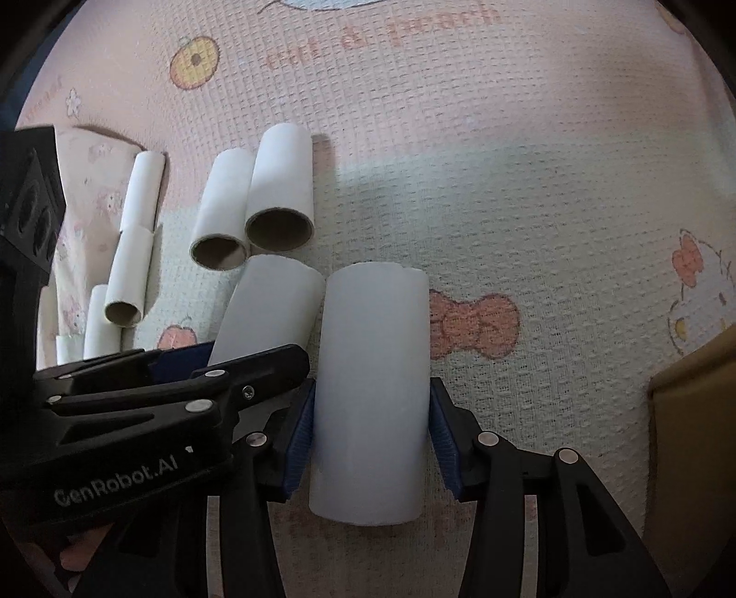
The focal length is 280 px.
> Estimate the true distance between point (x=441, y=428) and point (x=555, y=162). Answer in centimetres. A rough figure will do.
about 16 cm
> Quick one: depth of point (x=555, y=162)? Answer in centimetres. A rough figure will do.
about 13 cm
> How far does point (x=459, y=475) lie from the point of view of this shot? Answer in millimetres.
about 67 mm
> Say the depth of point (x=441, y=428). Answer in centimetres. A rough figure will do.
about 9 cm
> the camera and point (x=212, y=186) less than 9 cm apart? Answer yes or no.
no
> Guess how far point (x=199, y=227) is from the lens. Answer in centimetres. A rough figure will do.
about 14 cm
